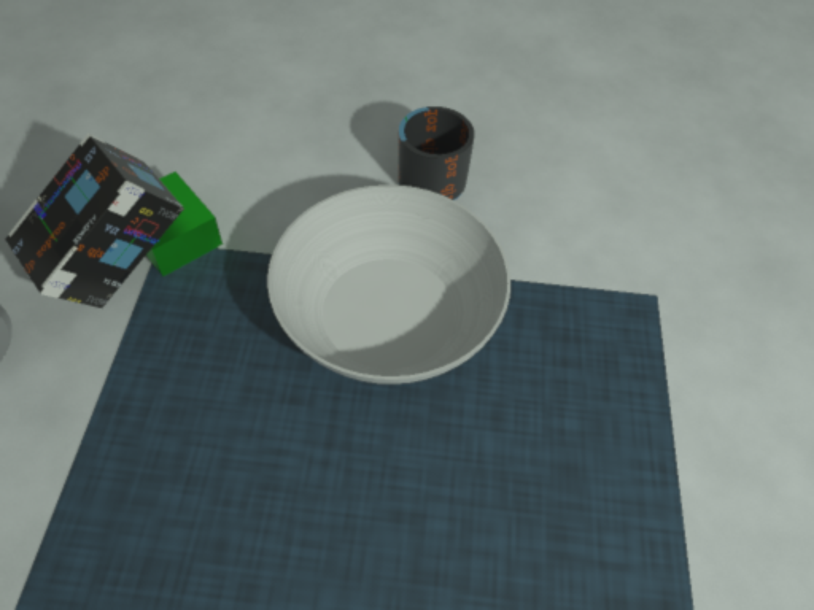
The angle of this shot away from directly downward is 35 deg.
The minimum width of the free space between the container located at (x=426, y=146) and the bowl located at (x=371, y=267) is 1 inch.
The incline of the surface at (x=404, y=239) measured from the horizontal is 48 deg.
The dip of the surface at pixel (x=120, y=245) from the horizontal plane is 90 deg.
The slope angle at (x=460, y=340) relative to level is 48 deg.
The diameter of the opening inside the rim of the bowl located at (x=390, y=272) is 5 inches.
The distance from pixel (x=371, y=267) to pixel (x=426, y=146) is 4 inches.
